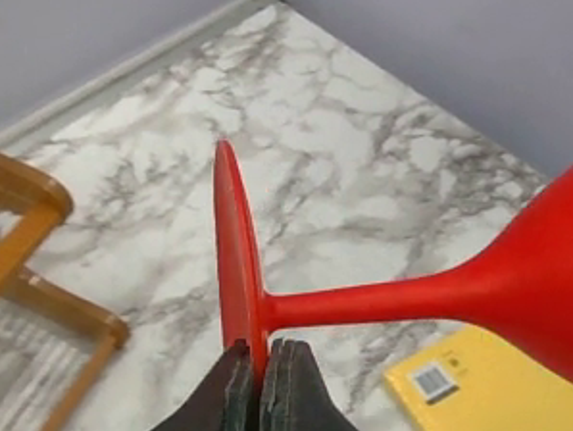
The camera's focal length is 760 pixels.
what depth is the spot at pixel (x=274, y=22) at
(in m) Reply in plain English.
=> The camera sees the spot at pixel (x=274, y=22) at a depth of 0.903 m.
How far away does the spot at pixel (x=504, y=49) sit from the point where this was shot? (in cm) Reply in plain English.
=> The spot at pixel (x=504, y=49) sits 81.5 cm from the camera.
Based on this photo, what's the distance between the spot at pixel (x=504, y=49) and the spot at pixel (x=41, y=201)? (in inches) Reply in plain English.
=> The 3D distance between the spot at pixel (x=504, y=49) and the spot at pixel (x=41, y=201) comes to 21.1 in.
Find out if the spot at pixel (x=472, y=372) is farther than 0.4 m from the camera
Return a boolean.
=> true
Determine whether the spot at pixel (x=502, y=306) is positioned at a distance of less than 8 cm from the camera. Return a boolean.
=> false
